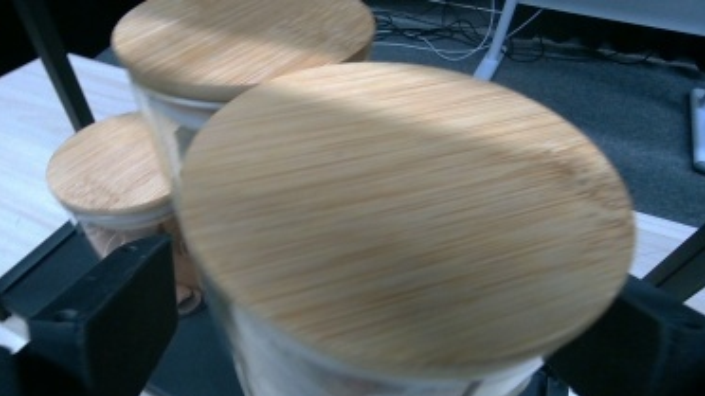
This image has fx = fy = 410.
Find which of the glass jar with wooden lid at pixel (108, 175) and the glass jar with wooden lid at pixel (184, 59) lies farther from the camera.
glass jar with wooden lid at pixel (108, 175)
